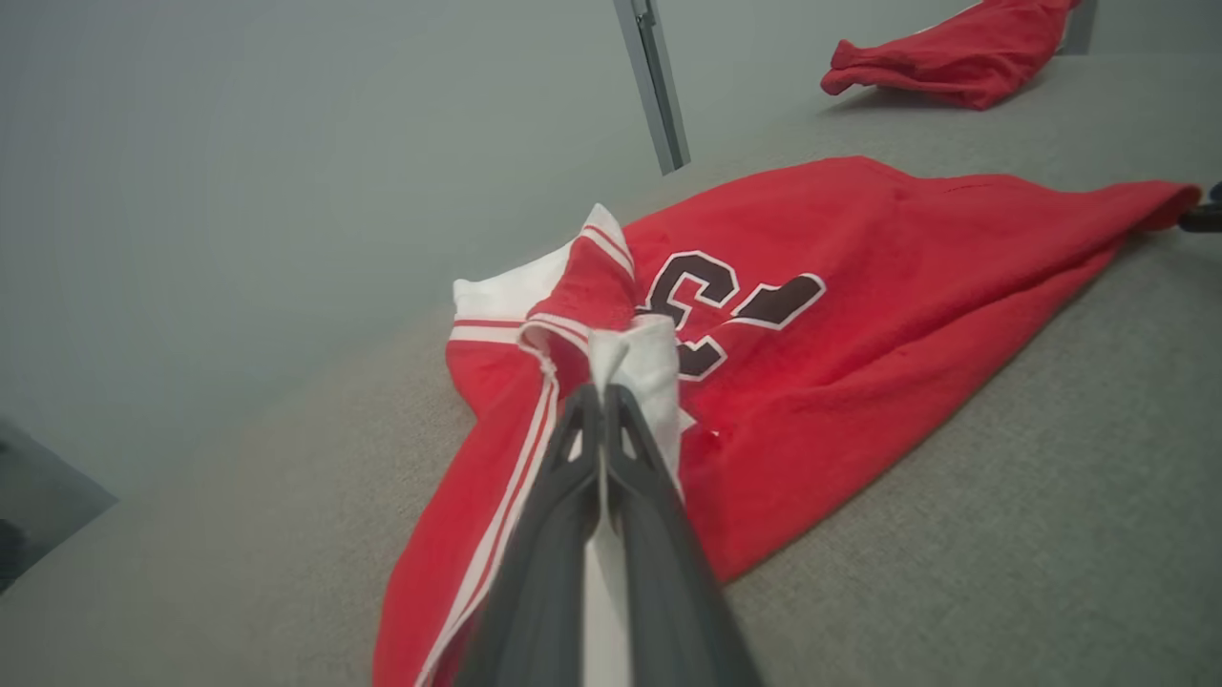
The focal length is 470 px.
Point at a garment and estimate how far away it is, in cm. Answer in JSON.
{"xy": [854, 282], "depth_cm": 21.0}
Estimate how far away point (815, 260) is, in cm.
21.6
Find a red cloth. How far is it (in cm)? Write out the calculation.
Pixel: (978, 55)
Edge pixels: (833, 54), (1052, 54)
Apparent span = 1052 - 833 = 219 px
Real span ≈ 16.1 cm
Distance = focal length · real span / apparent span = 470 · 16.1 / 219 = 34.6 cm
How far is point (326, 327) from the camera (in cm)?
64.5
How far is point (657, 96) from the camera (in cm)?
73.5
